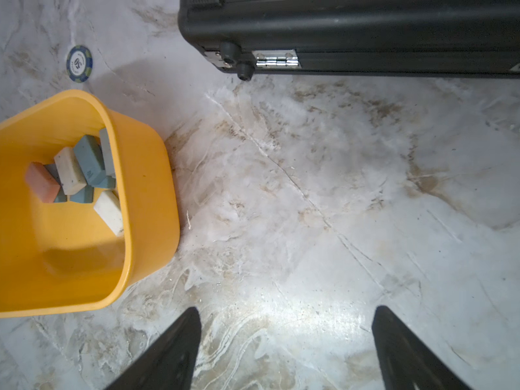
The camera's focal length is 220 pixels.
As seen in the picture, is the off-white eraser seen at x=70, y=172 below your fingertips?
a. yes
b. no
b.

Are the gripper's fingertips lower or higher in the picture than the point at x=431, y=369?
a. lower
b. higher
b.

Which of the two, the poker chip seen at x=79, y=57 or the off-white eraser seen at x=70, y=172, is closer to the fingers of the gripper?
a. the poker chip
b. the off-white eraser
b.

